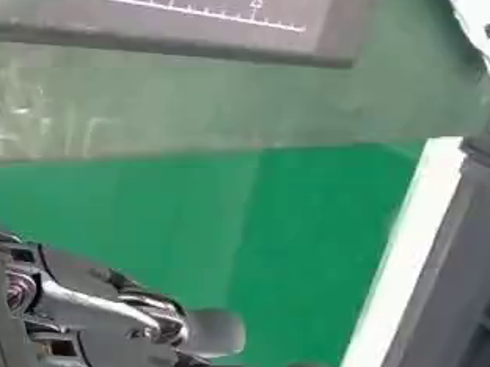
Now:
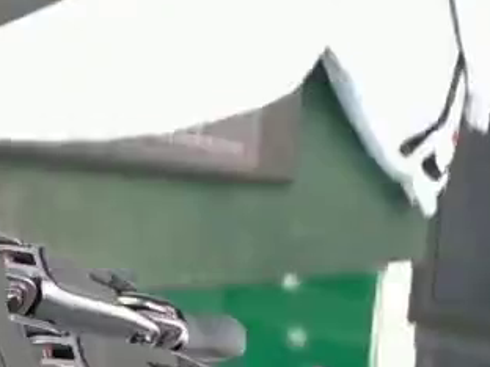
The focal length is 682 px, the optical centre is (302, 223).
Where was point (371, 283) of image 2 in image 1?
[419, 148]
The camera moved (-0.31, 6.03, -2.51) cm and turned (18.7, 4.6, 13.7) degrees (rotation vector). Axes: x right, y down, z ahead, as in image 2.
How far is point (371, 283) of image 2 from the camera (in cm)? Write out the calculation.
In image 1: (419, 148)
Lens distortion: small
With the camera's turn undone = (419, 148) rotated by (-18.7, -4.6, -13.7) degrees = (370, 351)
Parallax in y = 351 − 283 = 68 px
Pixels from centre = 351 − 223 = 128 px
Depth = (focal length × move down − pixels from centre × move ahead) ÷ parallax = (682 × 6.03 − 128 × (-2.51)) ÷ 68 = (4112.46 − (-321.28)) ÷ 68 = 4433.74 ÷ 68 = 65.2 cm
